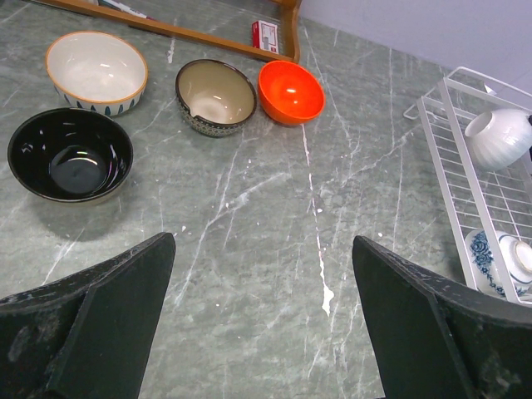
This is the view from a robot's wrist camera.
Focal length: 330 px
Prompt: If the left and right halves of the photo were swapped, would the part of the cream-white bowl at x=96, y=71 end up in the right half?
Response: yes

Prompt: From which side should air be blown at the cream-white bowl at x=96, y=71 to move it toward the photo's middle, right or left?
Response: left

